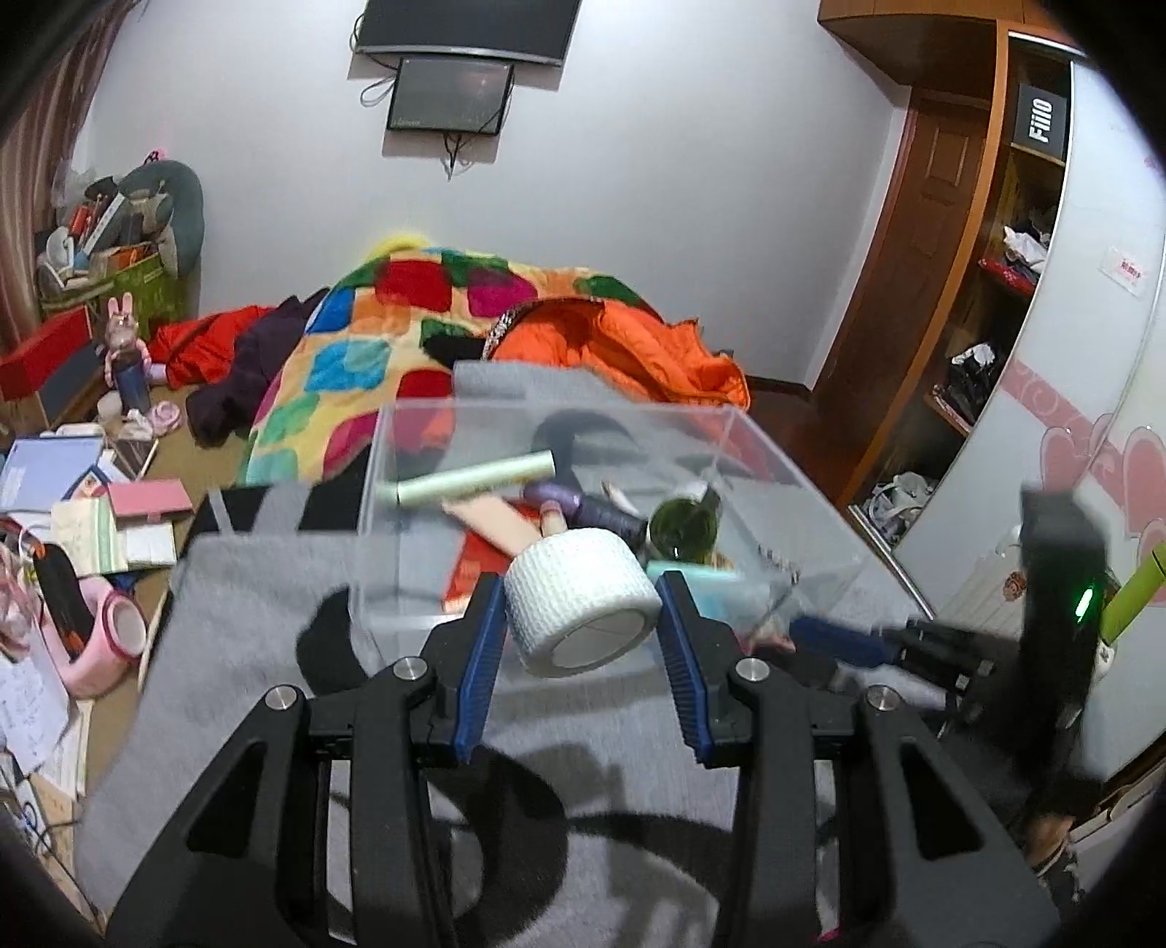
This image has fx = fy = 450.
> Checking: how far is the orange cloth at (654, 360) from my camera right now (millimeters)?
548 millimeters
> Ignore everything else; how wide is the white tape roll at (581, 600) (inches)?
1.4 inches
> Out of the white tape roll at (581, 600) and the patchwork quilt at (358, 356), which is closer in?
the white tape roll
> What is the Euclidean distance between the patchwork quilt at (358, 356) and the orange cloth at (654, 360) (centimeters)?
44.5 centimeters
